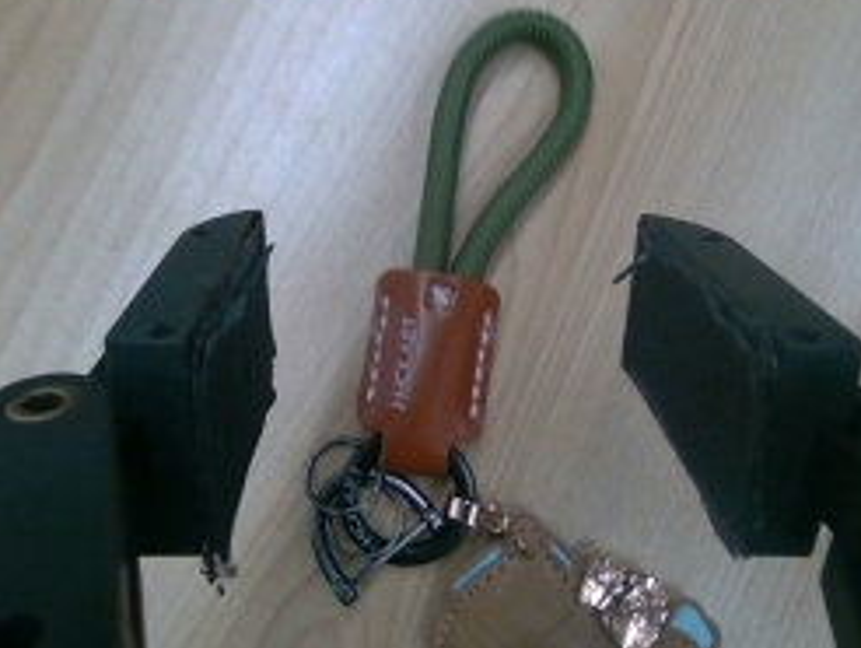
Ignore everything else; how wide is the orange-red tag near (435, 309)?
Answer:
Looks like 2.5 cm.
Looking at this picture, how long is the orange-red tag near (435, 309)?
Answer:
around 4.0 cm
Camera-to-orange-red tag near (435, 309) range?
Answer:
Looks like 15.6 cm.
